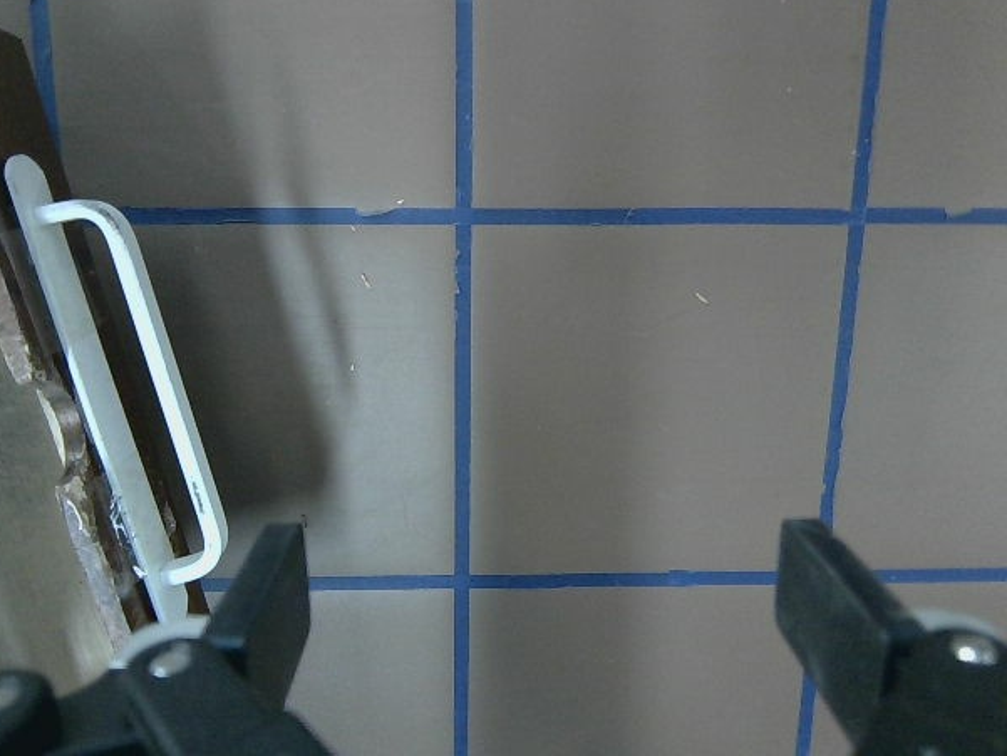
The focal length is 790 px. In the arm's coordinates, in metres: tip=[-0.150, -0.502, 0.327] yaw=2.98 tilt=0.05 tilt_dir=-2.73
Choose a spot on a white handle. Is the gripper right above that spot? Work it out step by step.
White handle: at (41, 215)
Going straight down, the gripper lands at: (490, 322)
Error right in the image ≈ -0.179 m
Error up in the image ≈ 0.068 m
Image right, in the arm's axes = (cos(yaw), sin(yaw)) = (cos(2.98), sin(2.98)) = (-0.987, 0.161)
Image up, in the arm's axes = (-sin(yaw), cos(yaw)) = (-0.161, -0.987)
Move = error right × image right + error up × image up = -0.179 × (-0.987, 0.161) + 0.068 × (-0.161, -0.987) = (0.166, -0.096) m
Target = tip + move = (-0.150, -0.502) + (0.166, -0.096) = (0.016, -0.598) m
Distance to move = √(0.166² + (-0.096)²) = 0.192 m
Lined up (within 0.02 m)? 0.192 ≥ 0.02, so no
